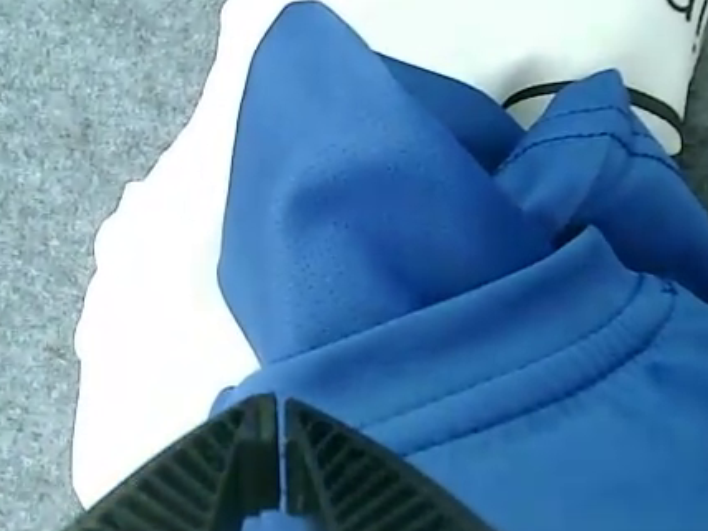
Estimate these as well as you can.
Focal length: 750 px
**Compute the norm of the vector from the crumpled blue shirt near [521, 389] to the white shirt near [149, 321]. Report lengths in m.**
It comes to 0.082m.

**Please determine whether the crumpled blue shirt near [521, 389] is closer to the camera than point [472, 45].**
Yep

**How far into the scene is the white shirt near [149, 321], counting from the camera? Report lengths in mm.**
Looks like 164mm.

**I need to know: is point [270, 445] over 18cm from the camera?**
Nope

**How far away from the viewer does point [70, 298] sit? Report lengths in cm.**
Roughly 25.0cm.

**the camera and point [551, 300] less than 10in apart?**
Yep

